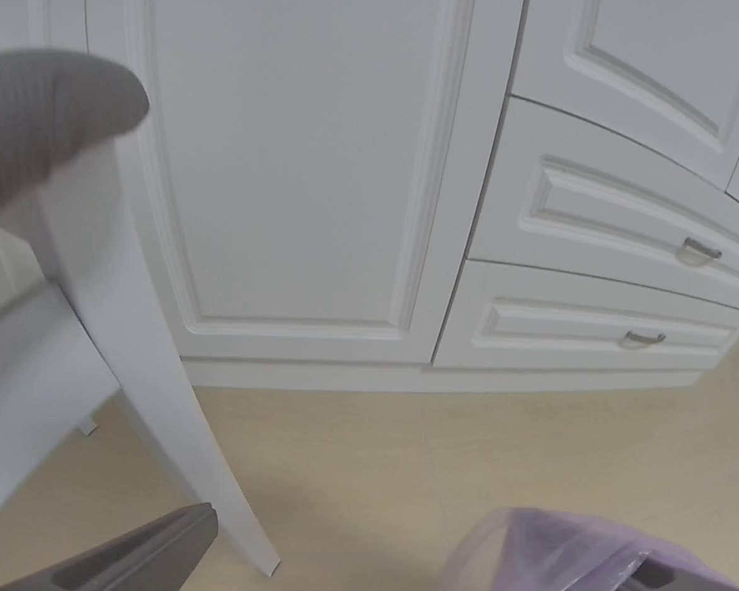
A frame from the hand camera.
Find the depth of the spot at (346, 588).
27.5 centimeters

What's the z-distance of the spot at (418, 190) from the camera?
33.6 centimeters

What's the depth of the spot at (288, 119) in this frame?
28.7 centimeters

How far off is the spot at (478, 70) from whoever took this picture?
27.0 centimeters

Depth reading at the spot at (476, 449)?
45.5 centimeters

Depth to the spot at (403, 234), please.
36.3 centimeters

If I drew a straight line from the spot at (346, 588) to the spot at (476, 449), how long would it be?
28.2 centimeters

